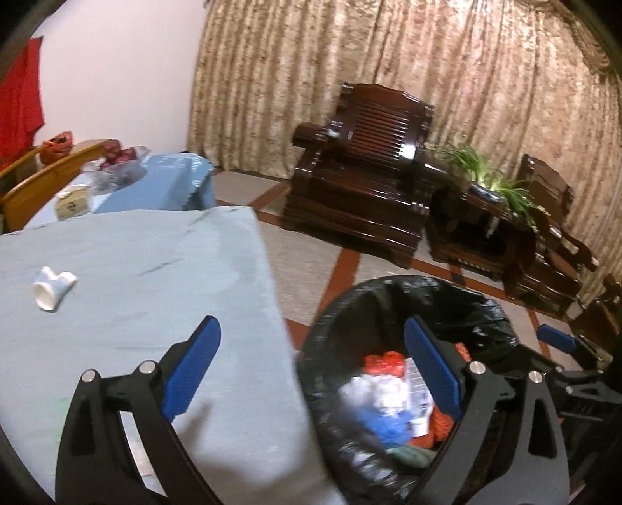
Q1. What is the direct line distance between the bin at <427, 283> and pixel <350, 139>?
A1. 152.9 cm

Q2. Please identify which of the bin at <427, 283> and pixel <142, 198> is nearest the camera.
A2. The bin at <427, 283>

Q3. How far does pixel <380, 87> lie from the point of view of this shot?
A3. 141.1 cm

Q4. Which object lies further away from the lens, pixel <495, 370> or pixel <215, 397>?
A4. Pixel <495, 370>

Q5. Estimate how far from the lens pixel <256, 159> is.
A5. 212.5 cm

